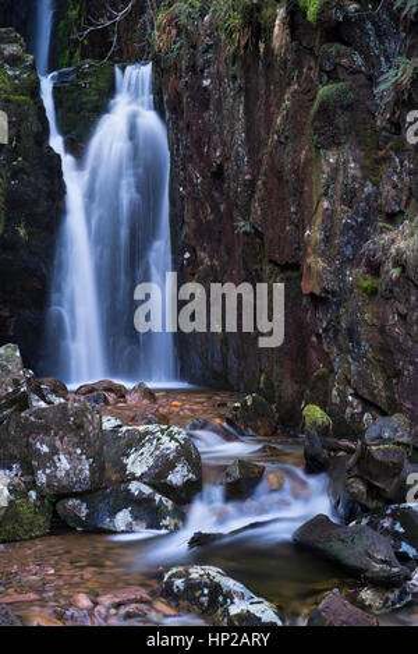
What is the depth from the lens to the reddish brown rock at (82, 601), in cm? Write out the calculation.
Edges: (71, 602), (93, 602)
True size across the view ≈ 12.2 cm
Size in pixels = 93 - 71 = 22 px
Focal length ≈ 590 px
Distance from the camera = focal length · true size / size in pixels = 590 · 12.2 / 22 = 327.2 cm
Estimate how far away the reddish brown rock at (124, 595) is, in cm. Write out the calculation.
Edges: (97, 599), (148, 593)
True size across the view ≈ 29.9 cm
Size in pixels = √((148 - 97)² + (599 - 593)²) = 51 px
Distance from the camera = focal length · true size / size in pixels = 590 · 29.9 / 51 = 345.9 cm
